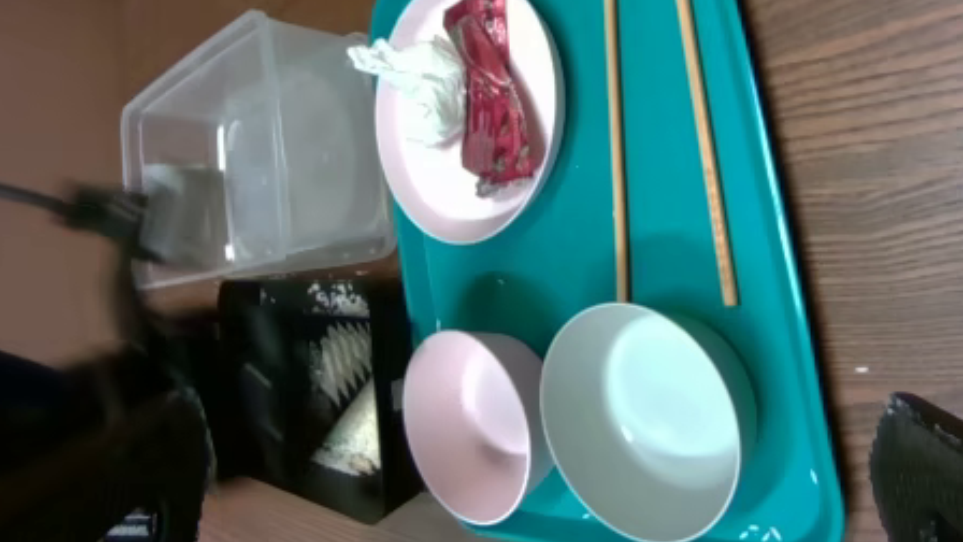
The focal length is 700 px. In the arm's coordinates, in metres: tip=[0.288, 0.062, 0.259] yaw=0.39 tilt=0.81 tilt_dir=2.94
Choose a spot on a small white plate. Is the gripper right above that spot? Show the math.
Small white plate: at (439, 186)
Going straight down, the gripper lands at: (949, 251)
Error right in the picture ≈ -0.328 m
Error up in the picture ≈ 0.019 m
Picture right, in the arm's axes = (cos(yaw), sin(yaw)) = (cos(0.39), sin(0.39)) = (0.925, 0.380)
Picture up, in the arm's axes = (-sin(yaw), cos(yaw)) = (-0.380, 0.925)
Move = error right * picture right + error up * picture up = -0.328 * (0.925, 0.380) + 0.019 * (-0.380, 0.925) = (-0.311, -0.107) m
Target = tip + move = (0.288, 0.062) + (-0.311, -0.107) = (-0.023, -0.045) m
Distance to move = sqrt((-0.311)^2 + (-0.107)^2) = 0.329 m
Lined up (within 0.02 m)? 0.329 >= 0.02, so no
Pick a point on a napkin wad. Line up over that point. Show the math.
Napkin wad: at (430, 91)
Going straight down, the gripper lands at: (949, 251)
Error right in the picture ≈ -0.304 m
Error up in the picture ≈ 0.084 m
Picture right, in the arm's axes = (cos(yaw), sin(yaw)) = (cos(0.39), sin(0.39)) = (0.925, 0.380)
Picture up, in the arm's axes = (-sin(yaw), cos(yaw)) = (-0.380, 0.925)
Move = error right * picture right + error up * picture up = -0.304 * (0.925, 0.380) + 0.084 * (-0.380, 0.925) = (-0.313, -0.038) m
Target = tip + move = (0.288, 0.062) + (-0.313, -0.038) = (-0.025, 0.024) m
Distance to move = sqrt((-0.313)^2 + (-0.038)^2) = 0.315 m
Lined up to begin with (within 0.02 m)? 0.315 >= 0.02, so no
